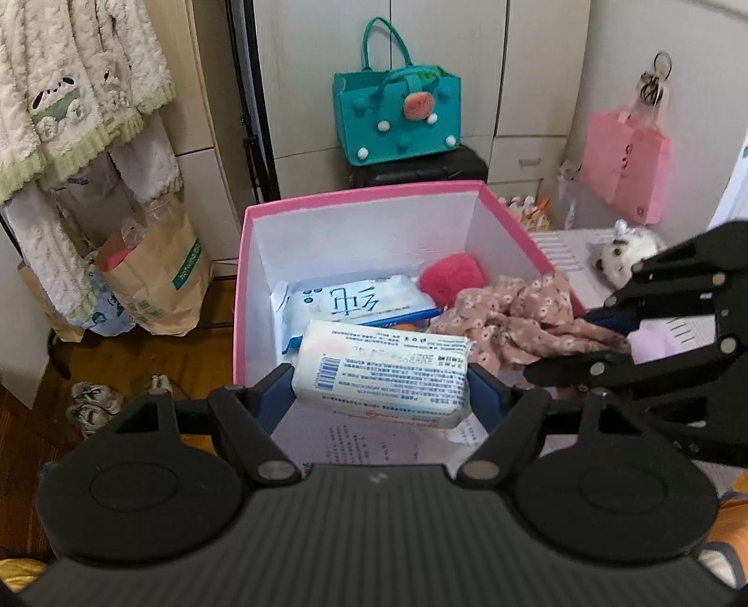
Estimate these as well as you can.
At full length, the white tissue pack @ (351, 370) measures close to 75 millimeters.
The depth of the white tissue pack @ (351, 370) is 148 millimeters.
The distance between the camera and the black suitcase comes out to 841 millimeters.
